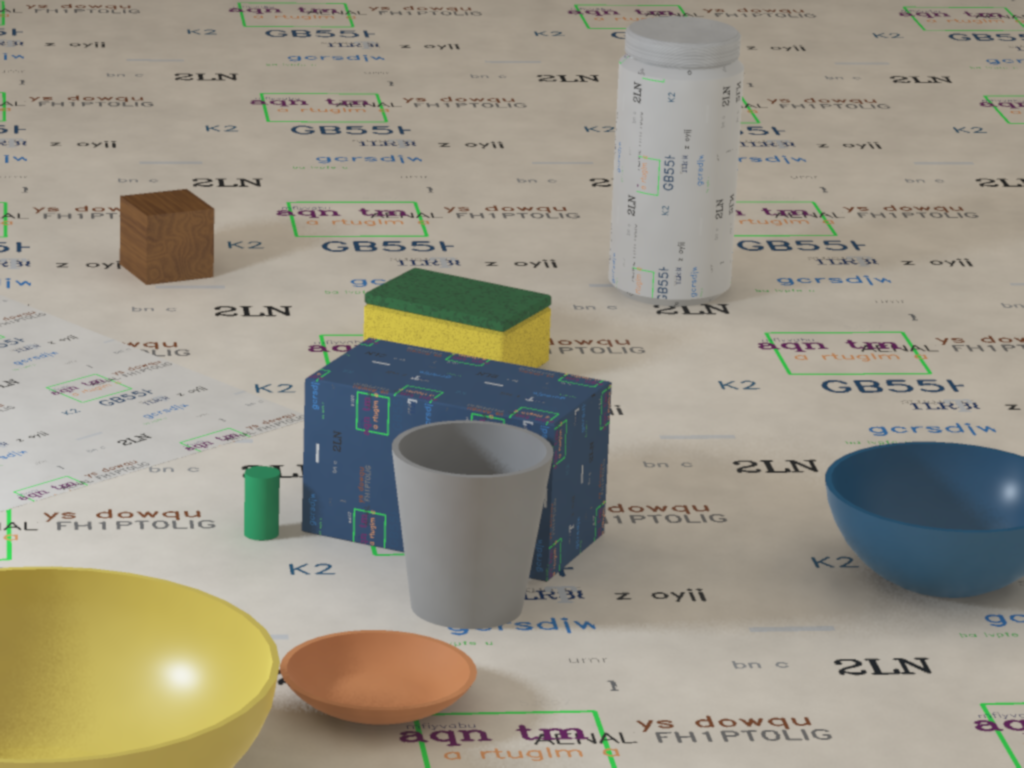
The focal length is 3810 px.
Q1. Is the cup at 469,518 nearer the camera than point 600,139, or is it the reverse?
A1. The nearer one is the cup at 469,518.

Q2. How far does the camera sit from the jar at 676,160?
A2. The jar at 676,160 sits about 2.12 metres away.

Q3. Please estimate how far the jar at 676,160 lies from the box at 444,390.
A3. Estimated: 0.39 metres.

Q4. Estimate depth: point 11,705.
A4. About 1.59 metres from the camera.

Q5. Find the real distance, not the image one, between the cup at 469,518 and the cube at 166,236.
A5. The distance is about 0.52 metres.

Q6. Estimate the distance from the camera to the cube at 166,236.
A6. Looks like 2.15 metres.

